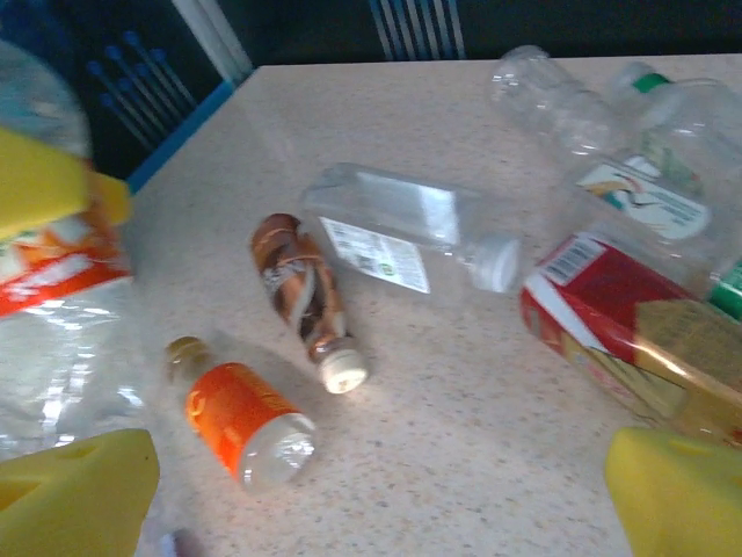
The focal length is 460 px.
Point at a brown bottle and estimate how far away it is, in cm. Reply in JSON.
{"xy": [304, 283], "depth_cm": 34.9}
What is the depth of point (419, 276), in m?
0.336
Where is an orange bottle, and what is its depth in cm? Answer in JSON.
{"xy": [238, 418], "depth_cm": 28.4}
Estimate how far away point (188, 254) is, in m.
0.513
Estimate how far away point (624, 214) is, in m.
0.278
